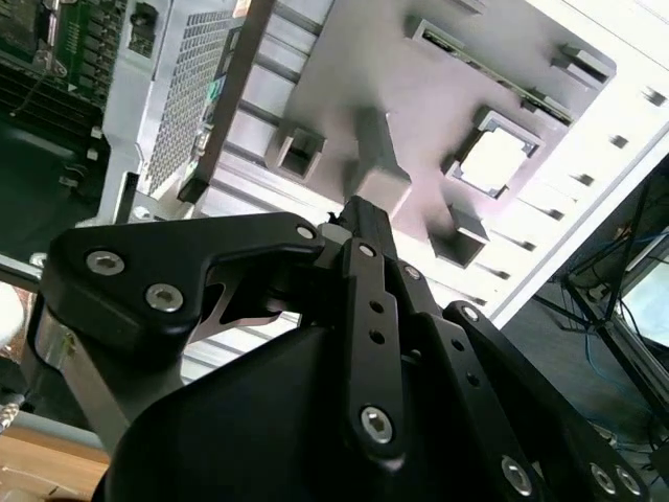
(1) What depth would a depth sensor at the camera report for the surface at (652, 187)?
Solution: 1.215 metres
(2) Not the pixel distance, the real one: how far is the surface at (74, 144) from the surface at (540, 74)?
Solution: 0.387 metres
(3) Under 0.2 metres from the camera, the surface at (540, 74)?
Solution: No
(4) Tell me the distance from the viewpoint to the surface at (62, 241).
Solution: 0.074 metres
